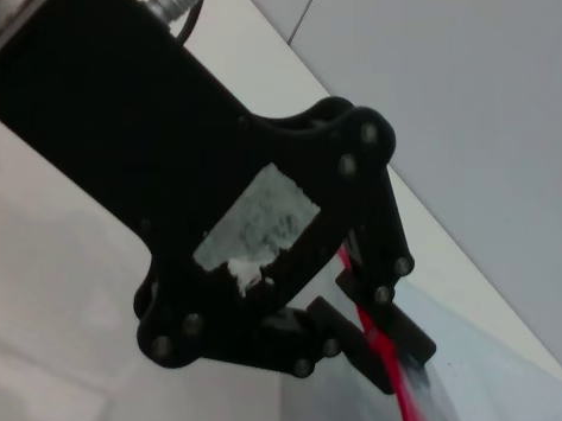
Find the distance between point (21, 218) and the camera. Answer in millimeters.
The depth is 340 millimeters.
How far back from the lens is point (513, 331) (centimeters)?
I'd say 44.3 centimeters.
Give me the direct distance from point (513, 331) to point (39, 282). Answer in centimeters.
roughly 28.1 centimeters
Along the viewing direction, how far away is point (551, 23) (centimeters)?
Close to 39.9 centimeters.
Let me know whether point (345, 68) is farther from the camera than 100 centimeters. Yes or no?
no
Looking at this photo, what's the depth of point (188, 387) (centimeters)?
Estimated at 31.4 centimeters.
